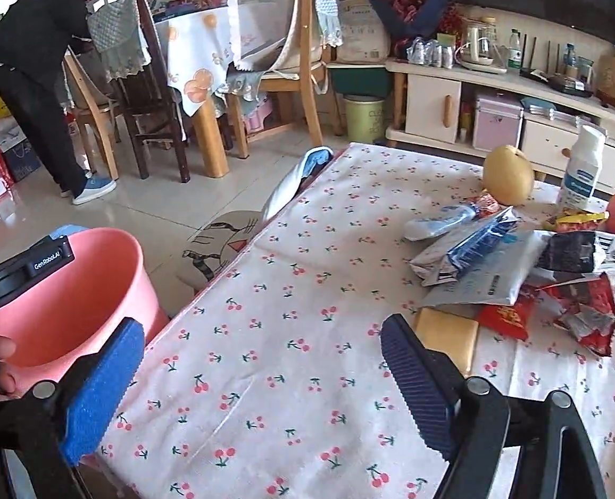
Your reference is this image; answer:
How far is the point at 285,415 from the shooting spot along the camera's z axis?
22.2 centimetres

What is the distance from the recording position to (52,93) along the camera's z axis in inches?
42.82

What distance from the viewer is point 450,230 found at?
1.057 ft

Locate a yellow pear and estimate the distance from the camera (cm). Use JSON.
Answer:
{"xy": [508, 176], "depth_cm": 36.5}

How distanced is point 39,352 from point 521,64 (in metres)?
1.906

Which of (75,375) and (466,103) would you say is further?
(466,103)

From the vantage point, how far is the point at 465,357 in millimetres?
235

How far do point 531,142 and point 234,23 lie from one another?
1295mm

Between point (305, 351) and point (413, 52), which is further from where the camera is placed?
point (413, 52)

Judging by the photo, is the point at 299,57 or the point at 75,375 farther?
the point at 299,57

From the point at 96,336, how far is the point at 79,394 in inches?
7.64

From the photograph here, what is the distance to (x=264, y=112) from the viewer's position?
5.945ft

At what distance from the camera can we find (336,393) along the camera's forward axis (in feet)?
0.766

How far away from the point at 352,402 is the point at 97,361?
0.196 metres

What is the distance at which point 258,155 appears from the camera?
5.320ft

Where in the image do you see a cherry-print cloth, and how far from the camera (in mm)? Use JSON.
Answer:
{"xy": [263, 412], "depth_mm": 224}

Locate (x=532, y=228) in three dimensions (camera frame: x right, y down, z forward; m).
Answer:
(0.300, -0.022, 0.358)

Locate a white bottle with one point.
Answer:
(582,170)

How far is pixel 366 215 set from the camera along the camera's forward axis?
1.320 feet

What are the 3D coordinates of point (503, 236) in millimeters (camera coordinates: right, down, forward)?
(201, -10, 291)
